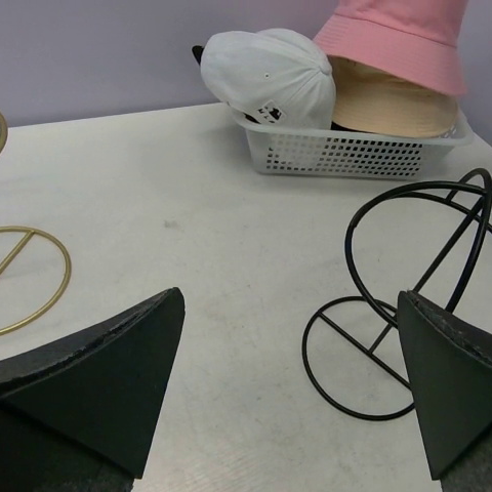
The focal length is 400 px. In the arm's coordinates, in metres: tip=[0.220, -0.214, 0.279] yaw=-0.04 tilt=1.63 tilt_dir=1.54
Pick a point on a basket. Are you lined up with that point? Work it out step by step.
Basket: at (281, 151)
Spot straight below the gripper: (243, 477)
Offset right in the picture: about 0.002 m
Offset up in the picture: about 0.387 m
Picture right, in the arm's axes = (cos(yaw), sin(yaw)) = (cos(-0.04), sin(-0.04)) = (0.999, -0.040)
Picture up, in the arm's axes = (-sin(yaw), cos(yaw)) = (0.040, 0.999)
Move = offset right * picture right + offset up * picture up = 0.002 * (0.999, -0.040) + 0.387 * (0.040, 0.999) = (0.017, 0.387) m
New position = tip + move = (0.220, -0.214) + (0.017, 0.387) = (0.237, 0.173) m
Distance to move = sqrt(0.017^2 + 0.387^2) = 0.387 m
Lined up (within 0.02 m)? 0.387 >= 0.02, so no
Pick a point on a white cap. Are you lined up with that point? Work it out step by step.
White cap: at (272, 74)
Spot straight below the gripper: (243, 477)
Offset right in the picture: about -0.024 m, ignoring height (the point only appears right of the landing spot because of the viewpoint)
Offset up in the picture: about 0.379 m
Picture right, in the arm's axes = (cos(yaw), sin(yaw)) = (cos(-0.04), sin(-0.04)) = (0.999, -0.040)
Picture up, in the arm's axes = (-sin(yaw), cos(yaw)) = (0.040, 0.999)
Move = offset right * picture right + offset up * picture up = -0.024 * (0.999, -0.040) + 0.379 * (0.040, 0.999) = (-0.009, 0.380) m
New position = tip + move = (0.220, -0.214) + (-0.009, 0.380) = (0.211, 0.166) m
Distance to move = sqrt((-0.009)^2 + 0.380^2) = 0.380 m
Lined up (within 0.02 m)? 0.380 >= 0.02, so no
